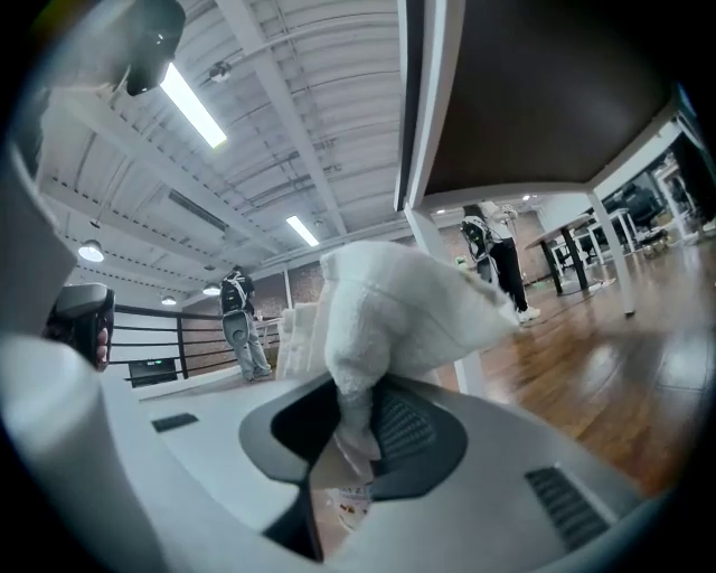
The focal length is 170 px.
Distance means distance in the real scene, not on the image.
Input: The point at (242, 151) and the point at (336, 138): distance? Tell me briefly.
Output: About 140 cm apart.
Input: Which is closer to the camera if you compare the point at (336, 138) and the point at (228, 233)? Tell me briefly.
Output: The point at (336, 138), I think.
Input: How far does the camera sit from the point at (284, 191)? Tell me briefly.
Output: Depth: 280 cm.
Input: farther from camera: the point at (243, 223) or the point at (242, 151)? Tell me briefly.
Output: The point at (243, 223), I'd say.
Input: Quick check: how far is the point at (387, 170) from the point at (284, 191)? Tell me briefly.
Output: Looks like 201 cm.
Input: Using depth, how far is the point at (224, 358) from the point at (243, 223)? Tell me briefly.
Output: Looks like 264 cm.
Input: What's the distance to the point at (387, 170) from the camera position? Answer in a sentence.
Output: That's 289 cm.
